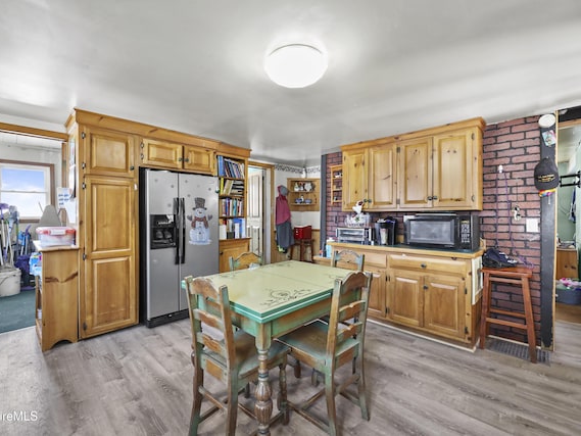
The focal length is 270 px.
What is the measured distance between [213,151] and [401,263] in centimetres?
286

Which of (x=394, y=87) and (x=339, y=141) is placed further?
(x=339, y=141)

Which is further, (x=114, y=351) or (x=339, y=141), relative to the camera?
(x=339, y=141)

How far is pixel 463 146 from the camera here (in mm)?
2985

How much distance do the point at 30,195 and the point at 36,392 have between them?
4.47 meters

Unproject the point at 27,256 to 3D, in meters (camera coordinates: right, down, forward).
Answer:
(-4.55, 0.67, 4.66)

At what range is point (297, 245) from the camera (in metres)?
5.90

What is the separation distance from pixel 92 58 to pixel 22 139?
3.92m

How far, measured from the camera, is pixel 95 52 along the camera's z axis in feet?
5.77

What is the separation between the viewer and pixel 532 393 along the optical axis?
6.73 ft

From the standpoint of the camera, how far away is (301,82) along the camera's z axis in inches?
72.1

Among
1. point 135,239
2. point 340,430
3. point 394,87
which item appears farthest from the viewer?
point 135,239

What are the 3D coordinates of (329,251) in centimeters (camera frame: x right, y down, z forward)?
(58, 50, 412)

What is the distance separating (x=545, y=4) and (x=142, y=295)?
4.08 m

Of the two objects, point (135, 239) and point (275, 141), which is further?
point (275, 141)

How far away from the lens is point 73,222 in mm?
3180

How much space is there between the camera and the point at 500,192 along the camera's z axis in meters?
3.03

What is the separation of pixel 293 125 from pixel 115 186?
7.00ft

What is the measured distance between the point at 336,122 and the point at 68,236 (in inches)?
125

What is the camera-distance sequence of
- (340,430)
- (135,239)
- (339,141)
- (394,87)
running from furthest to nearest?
1. (339,141)
2. (135,239)
3. (394,87)
4. (340,430)

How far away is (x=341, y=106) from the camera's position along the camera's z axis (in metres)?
2.67

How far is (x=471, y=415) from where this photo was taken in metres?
1.83

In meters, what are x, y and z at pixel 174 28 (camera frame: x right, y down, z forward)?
(-0.66, -1.08, 1.55)
